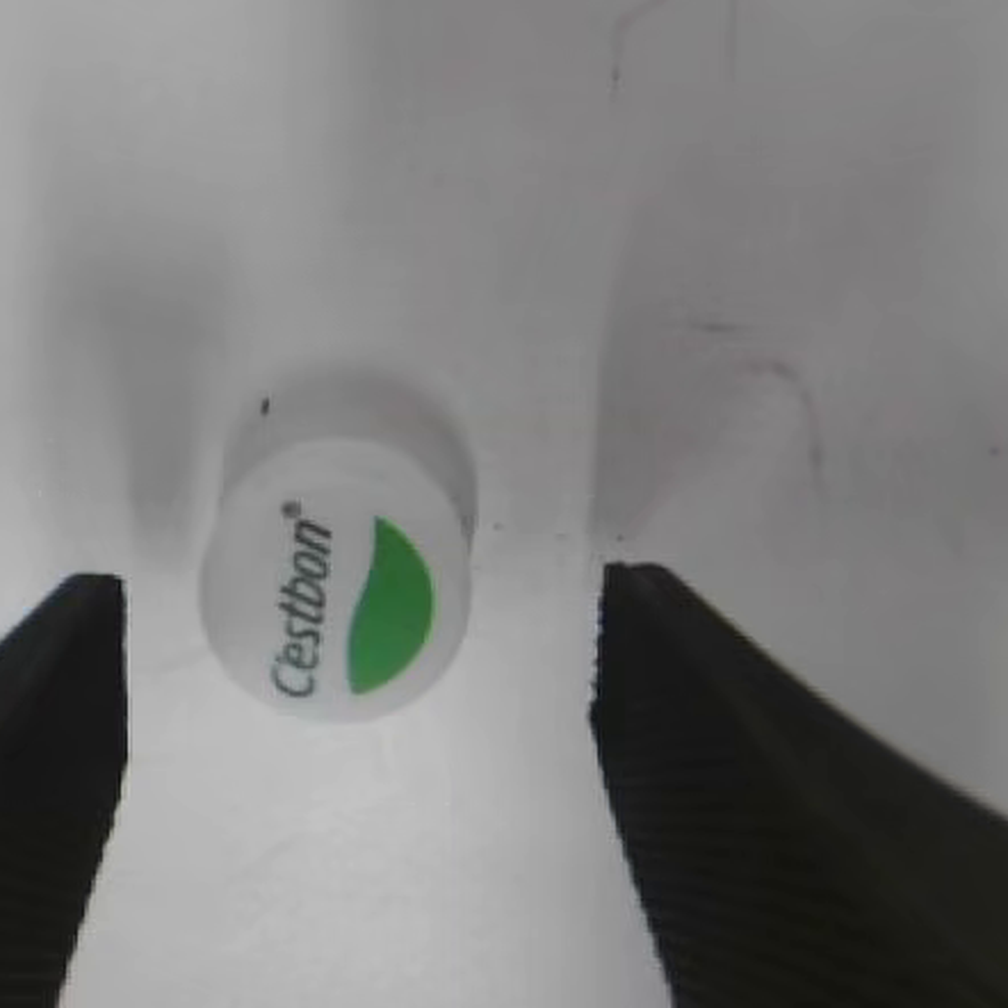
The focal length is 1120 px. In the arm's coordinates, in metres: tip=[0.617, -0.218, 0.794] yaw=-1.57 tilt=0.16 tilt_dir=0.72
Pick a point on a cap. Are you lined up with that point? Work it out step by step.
Cap: pixel (336, 566)
Going straight down, the gripper lands at: (367, 632)
Error right in the image: about -0.004 m
Error up in the image: about 0.007 m
Image right, in the arm's axes = (cos(yaw), sin(yaw)) = (cos(-1.57), sin(-1.57)) = (0.001, -1.000)
Image up, in the arm's axes = (-sin(yaw), cos(yaw)) = (1.000, 0.001)
Move = error right * image right + error up * image up = -0.004 * (0.001, -1.000) + 0.007 * (1.000, 0.001) = (0.007, 0.004) m
Target = tip + move = (0.617, -0.218) + (0.007, 0.004) = (0.624, -0.214) m
Distance to move = sqrt(0.007^2 + 0.004^2) = 0.008 m
Lined up (within 0.02 m)? 0.008 < 0.02, so yes
